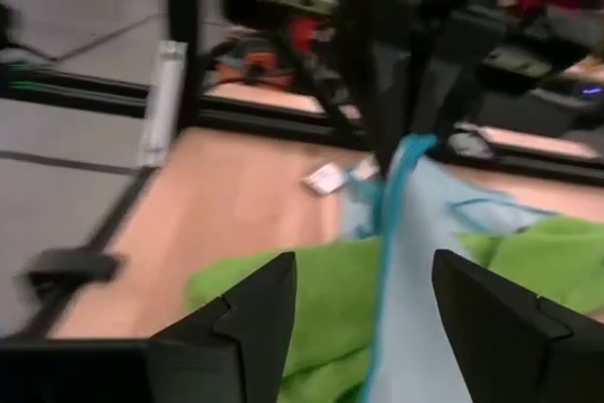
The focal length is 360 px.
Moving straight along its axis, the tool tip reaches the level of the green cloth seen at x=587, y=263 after 7.3 inches.
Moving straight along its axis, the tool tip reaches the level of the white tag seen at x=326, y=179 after 12.4 inches.
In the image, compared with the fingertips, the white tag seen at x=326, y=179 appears higher.
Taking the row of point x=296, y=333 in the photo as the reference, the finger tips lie above it.
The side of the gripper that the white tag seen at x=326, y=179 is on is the left.
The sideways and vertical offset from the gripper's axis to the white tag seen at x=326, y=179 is 0.6 inches left and 2.7 inches down.
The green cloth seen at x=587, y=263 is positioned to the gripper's right.
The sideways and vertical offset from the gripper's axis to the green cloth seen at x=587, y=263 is 8.6 inches right and 4.2 inches down.
